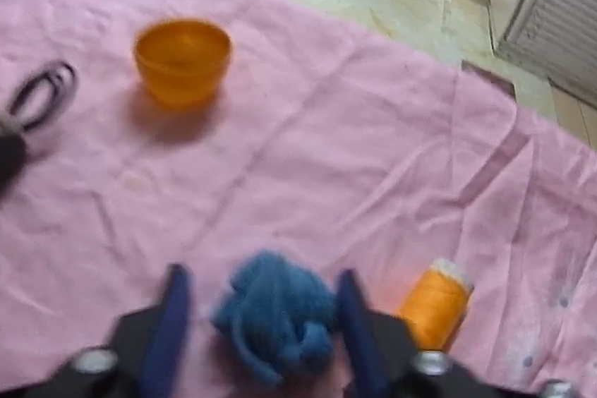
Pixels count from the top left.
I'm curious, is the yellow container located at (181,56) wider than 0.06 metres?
No
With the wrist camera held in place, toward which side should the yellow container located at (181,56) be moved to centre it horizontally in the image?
right
